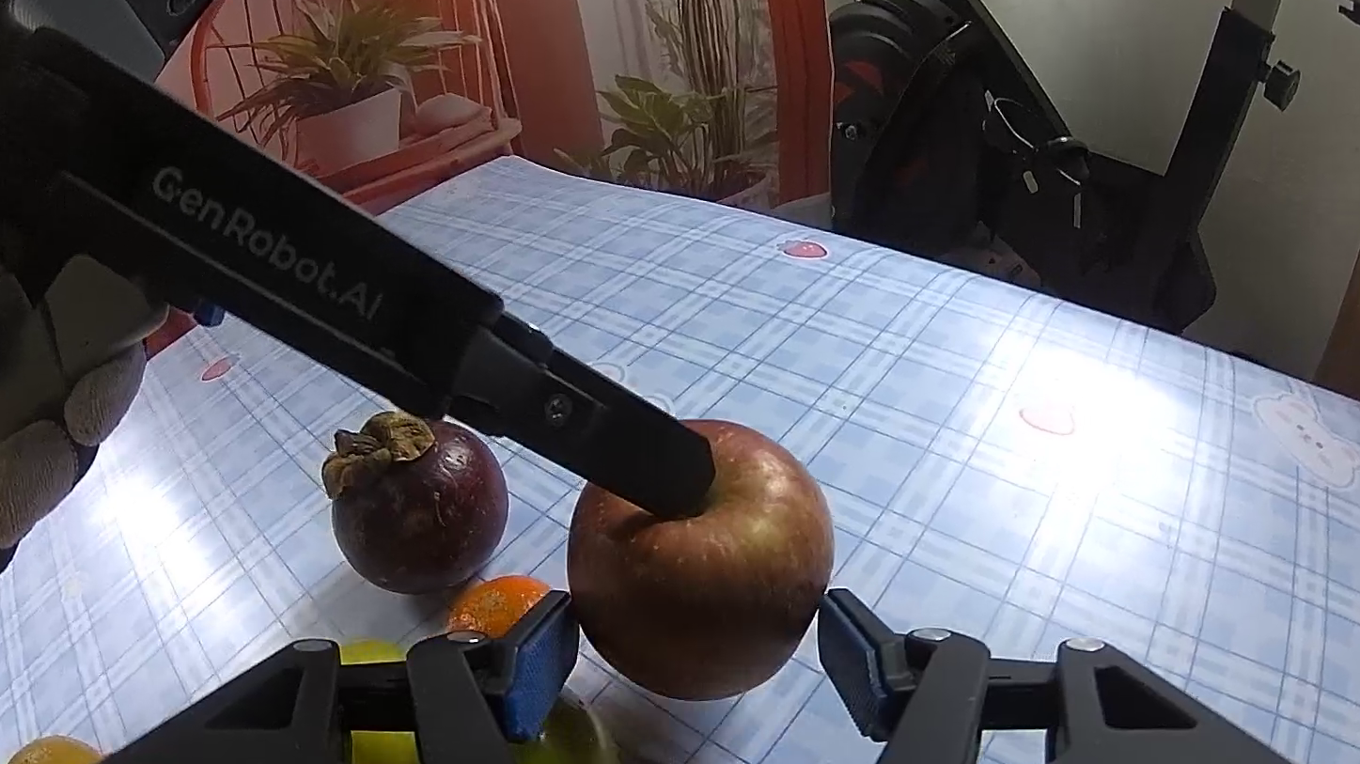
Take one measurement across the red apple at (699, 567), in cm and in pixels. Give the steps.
Actual size ≈ 5.2 cm
Edge pixels: (588, 637), (822, 491)
Apparent size = √((822 - 588)² + (637 - 491)²) = 276 px
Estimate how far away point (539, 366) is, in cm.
11.0
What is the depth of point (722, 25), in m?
0.895
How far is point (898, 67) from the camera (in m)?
0.967
